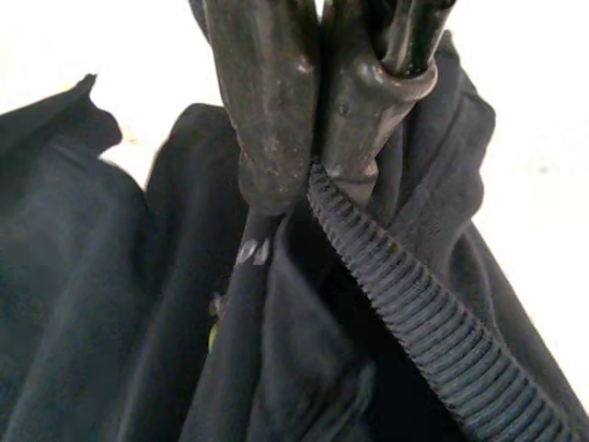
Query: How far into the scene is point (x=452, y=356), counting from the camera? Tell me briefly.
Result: Roughly 6.6 cm from the viewpoint.
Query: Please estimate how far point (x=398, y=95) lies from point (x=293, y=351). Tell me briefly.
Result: That's roughly 5.8 cm.
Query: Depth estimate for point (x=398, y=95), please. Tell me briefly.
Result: I'd estimate 5.7 cm.
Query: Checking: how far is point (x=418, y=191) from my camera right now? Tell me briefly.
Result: Close to 9.8 cm.
